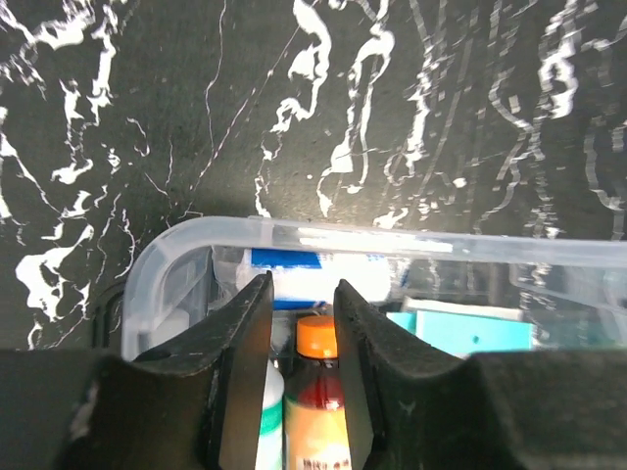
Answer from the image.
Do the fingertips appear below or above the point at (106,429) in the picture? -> above
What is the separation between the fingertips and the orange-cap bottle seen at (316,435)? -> 3.9 inches
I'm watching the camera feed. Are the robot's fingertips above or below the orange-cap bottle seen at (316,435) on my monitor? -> above
